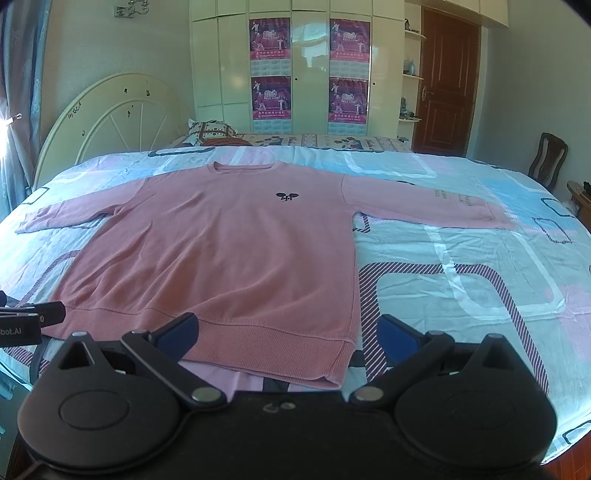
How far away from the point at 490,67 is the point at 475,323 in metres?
3.67

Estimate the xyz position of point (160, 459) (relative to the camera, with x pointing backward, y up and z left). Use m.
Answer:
(-0.035, -0.038, 0.024)

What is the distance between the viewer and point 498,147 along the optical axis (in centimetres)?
234.3

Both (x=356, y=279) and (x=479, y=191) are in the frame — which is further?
(x=479, y=191)

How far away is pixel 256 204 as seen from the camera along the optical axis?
0.52 meters

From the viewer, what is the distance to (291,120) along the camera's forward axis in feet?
8.22

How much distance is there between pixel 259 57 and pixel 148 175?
216.3 cm

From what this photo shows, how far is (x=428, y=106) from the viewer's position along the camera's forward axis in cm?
266.6

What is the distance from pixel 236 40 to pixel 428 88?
2.19 m

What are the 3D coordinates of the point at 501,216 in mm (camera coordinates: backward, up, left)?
(-482, 81, -472)

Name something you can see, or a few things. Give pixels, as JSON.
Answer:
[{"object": "wooden chair", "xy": [549, 155]}]

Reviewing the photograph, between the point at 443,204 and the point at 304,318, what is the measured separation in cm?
42.4

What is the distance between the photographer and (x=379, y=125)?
2.48 m

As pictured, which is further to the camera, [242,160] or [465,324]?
[242,160]

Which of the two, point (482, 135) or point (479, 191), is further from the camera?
point (482, 135)

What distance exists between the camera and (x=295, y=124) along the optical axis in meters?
2.53

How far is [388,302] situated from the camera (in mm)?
332

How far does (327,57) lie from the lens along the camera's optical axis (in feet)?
6.87
